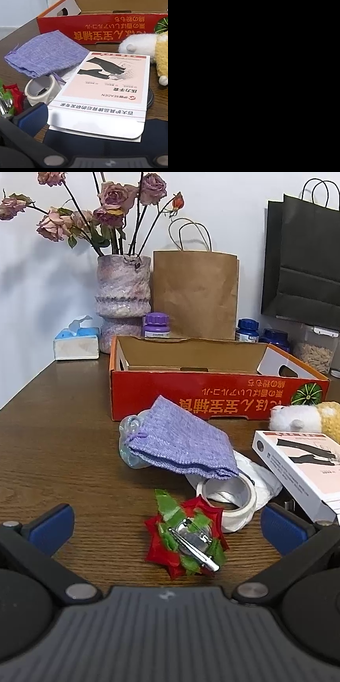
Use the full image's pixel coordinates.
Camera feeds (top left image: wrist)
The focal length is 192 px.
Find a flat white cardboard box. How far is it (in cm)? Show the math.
Position in the image: (108, 87)
Edges: (59, 91), (146, 99)
Size in pixels = √((146 - 59)² + (99 - 91)²) = 87 px
True size ≈ 9.5 cm
Distance = focal length · true size / size in pixels = 192 · 9.5 / 87 = 21.0 cm
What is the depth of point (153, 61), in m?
0.316
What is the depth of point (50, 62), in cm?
29.9
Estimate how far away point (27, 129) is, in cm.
9.7
